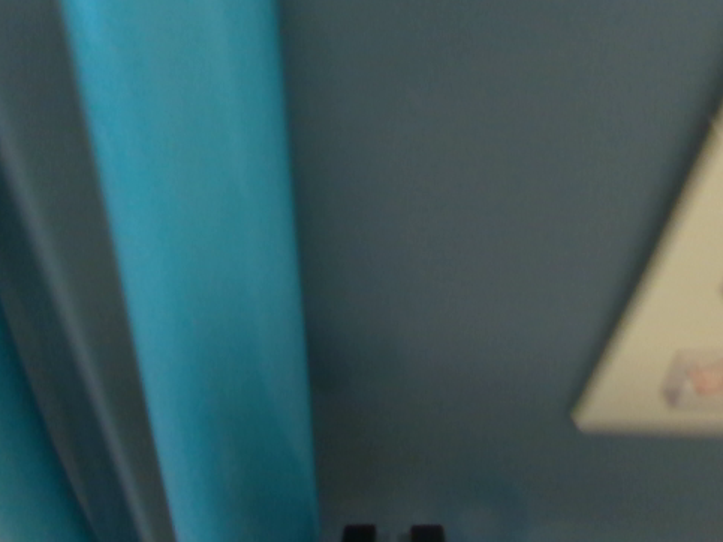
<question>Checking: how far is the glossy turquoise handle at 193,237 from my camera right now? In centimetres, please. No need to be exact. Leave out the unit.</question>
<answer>11</answer>
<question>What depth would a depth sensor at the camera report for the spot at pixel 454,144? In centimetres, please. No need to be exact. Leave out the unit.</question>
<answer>13</answer>
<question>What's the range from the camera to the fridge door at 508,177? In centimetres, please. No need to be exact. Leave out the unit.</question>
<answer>13</answer>
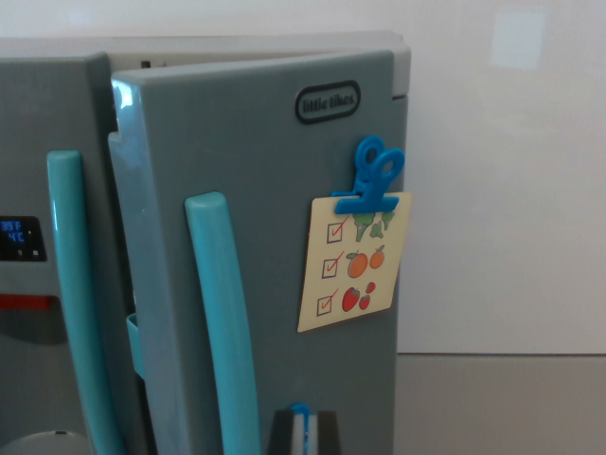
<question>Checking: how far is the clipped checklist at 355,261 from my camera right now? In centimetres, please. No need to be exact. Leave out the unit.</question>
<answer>34</answer>
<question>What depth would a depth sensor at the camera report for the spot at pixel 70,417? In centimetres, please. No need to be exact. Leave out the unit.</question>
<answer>43</answer>
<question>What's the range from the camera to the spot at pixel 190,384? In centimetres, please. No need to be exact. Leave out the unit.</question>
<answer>28</answer>
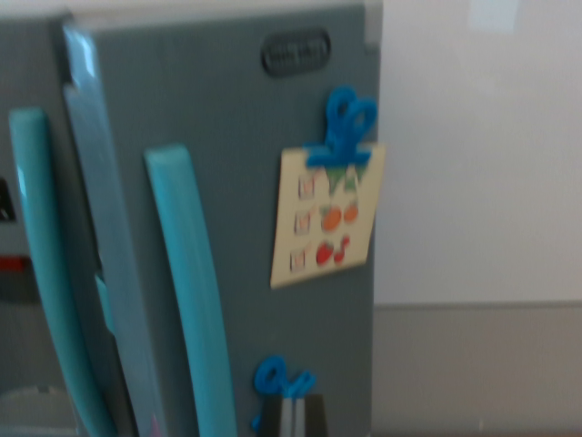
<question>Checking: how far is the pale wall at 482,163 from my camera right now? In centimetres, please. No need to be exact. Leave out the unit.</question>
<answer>60</answer>
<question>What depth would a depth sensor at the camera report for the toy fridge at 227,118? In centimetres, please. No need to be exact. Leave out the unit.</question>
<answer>26</answer>
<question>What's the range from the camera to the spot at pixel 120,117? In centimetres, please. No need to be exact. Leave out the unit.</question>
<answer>22</answer>
